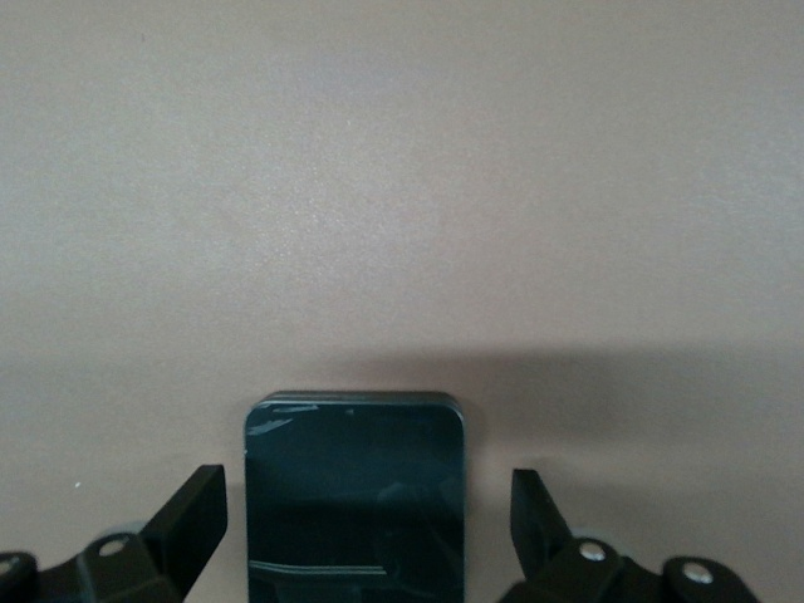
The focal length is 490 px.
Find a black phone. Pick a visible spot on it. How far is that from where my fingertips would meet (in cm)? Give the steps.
Where the fingertips would meet: pixel (373, 480), depth ≈ 16.4 cm
Black phone: pixel (354, 504), depth ≈ 15.7 cm
Forward = object depth - fingertip depth = 15.7 - 16.4 = -0.7 cm
Right of the fingertips ≈ -0.5 cm
Down from the fingertips ≈ 0.5 cm
Distance = sqrt(forward^2 + right^2 + down^2) = sqrt((-0.7)^2 + (-0.5)^2 + 0.5^2) = 1.0 cm
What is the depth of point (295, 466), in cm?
15.7
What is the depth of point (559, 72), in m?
0.164
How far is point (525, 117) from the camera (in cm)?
16.5
